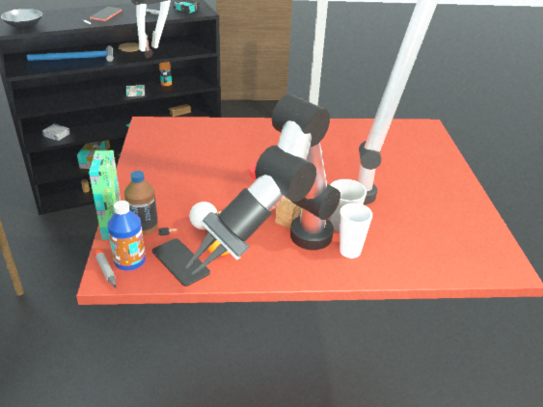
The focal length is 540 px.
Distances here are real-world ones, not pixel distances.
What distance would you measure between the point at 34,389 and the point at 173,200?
3.032 feet

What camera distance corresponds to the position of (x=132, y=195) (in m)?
1.228

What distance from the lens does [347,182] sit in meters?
1.323

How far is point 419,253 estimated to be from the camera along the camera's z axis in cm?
127.7

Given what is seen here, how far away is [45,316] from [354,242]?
1384 mm

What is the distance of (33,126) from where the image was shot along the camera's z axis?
98.74 inches

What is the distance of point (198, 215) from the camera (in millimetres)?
1273

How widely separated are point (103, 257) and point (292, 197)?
18.95 inches

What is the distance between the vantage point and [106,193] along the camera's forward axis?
46.97 inches

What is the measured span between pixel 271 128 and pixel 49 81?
1293 mm

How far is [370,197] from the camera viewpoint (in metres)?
1.406

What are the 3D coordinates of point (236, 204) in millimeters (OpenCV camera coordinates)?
(-62, 3, 978)

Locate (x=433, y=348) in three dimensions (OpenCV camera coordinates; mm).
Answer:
(600, 538, 2018)

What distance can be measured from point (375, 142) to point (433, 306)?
1.106 m

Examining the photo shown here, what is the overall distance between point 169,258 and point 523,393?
138.7cm

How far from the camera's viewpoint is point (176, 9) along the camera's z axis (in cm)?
237.6

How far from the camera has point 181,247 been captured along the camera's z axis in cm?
125.1

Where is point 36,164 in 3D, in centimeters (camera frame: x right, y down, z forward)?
(-110.2, -18.3, 256.0)
